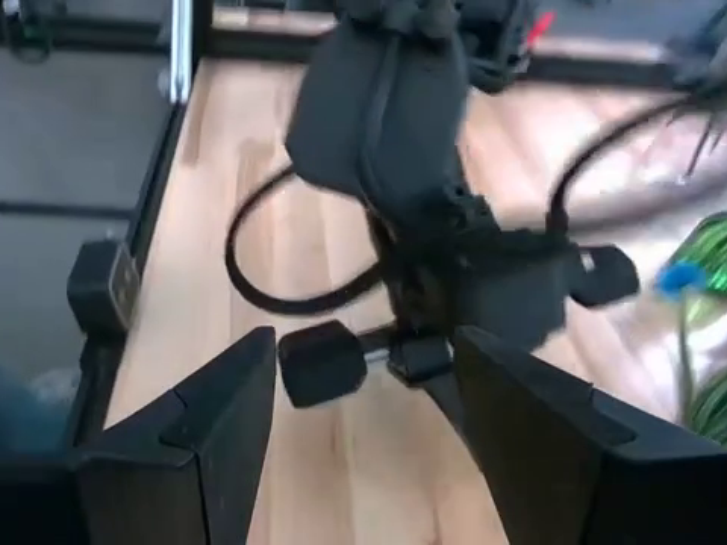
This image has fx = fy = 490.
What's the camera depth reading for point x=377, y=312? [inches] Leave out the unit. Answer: 14.6
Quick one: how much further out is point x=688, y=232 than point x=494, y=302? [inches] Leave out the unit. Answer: 12.4
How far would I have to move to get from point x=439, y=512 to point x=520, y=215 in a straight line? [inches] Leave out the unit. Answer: 11.7
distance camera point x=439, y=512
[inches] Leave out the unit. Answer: 10.9
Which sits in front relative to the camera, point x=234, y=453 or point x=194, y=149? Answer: point x=234, y=453
